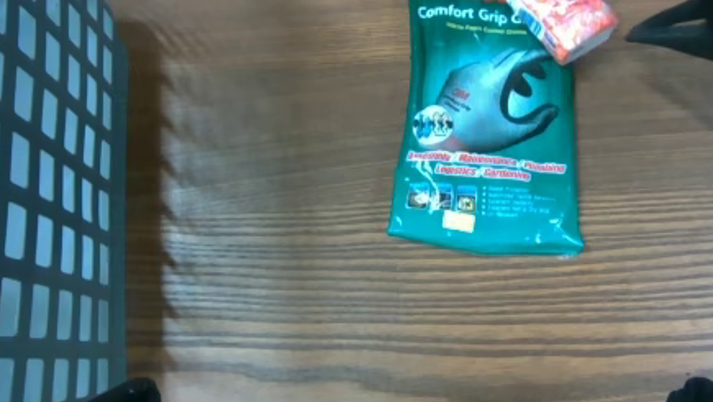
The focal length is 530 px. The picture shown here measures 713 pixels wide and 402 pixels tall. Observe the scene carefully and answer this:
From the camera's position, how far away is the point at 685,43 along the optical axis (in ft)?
1.014

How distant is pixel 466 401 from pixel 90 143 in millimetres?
299

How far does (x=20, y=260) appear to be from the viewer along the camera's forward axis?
276 millimetres

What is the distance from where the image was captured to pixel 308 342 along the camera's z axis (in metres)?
0.381

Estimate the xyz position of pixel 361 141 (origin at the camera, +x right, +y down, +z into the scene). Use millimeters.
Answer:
(5, -46, 418)

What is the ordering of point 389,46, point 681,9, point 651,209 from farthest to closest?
point 389,46 > point 651,209 > point 681,9

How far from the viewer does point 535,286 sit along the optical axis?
0.369 metres

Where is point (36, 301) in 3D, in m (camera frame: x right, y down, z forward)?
(-0.159, 0.051, 0.286)

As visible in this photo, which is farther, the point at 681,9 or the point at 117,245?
the point at 117,245

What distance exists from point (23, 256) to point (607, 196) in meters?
0.365

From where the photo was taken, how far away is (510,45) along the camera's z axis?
15.93 inches

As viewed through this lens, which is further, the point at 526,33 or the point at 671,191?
the point at 526,33

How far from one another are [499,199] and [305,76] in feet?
0.610

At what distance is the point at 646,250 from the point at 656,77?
0.142 meters

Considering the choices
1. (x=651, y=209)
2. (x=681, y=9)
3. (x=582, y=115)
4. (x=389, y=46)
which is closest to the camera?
(x=681, y=9)

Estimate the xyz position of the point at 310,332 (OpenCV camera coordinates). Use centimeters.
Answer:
(-3.1, 9.3, 38.2)

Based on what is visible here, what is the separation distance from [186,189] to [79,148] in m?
0.090

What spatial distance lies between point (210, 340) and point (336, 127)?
183 millimetres

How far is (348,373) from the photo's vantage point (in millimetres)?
371

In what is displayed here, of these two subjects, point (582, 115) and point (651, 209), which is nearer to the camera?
point (651, 209)

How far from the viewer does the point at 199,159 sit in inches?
16.97

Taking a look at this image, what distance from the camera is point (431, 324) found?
372 millimetres

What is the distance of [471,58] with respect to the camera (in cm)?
40.6
